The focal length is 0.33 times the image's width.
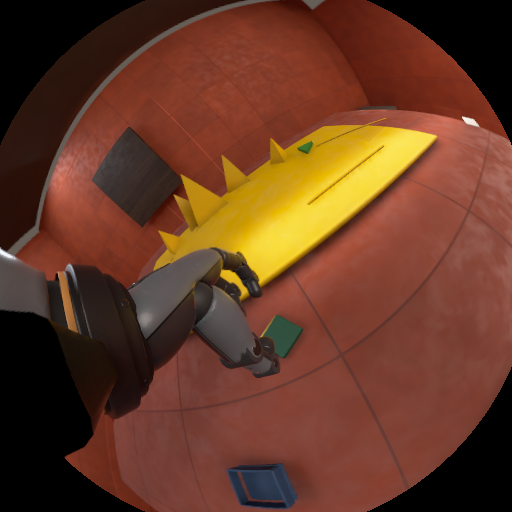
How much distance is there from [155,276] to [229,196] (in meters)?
0.617

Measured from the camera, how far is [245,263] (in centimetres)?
17.9

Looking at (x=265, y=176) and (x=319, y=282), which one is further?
(x=265, y=176)

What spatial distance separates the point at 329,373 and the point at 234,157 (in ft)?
5.196

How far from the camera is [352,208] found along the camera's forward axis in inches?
9.25

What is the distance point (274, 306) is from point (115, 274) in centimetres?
226.9

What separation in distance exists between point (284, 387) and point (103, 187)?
1.822m

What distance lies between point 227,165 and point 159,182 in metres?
0.959

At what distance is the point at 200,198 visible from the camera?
0.569m

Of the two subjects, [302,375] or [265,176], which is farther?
[265,176]

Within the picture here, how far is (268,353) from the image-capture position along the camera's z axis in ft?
0.373

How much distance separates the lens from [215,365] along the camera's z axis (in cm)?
23.2

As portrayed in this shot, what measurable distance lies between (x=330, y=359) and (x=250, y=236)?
280mm

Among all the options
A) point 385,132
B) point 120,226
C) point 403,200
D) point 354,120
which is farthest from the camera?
point 120,226

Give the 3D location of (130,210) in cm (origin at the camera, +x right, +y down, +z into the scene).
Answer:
(-115.8, -42.0, 121.0)

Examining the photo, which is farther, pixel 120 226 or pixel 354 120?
pixel 120 226

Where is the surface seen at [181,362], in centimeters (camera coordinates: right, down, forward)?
(-15.5, 22.1, 27.7)

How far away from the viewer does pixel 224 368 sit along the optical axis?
220 millimetres

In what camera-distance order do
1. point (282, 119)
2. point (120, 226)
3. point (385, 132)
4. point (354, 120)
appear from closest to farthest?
point (385, 132)
point (354, 120)
point (282, 119)
point (120, 226)

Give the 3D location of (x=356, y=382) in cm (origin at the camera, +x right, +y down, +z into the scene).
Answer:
(10.4, 13.1, 11.7)

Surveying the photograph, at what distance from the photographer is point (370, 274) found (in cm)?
17.9

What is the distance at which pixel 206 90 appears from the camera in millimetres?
881

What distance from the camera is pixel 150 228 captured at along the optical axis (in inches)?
57.73
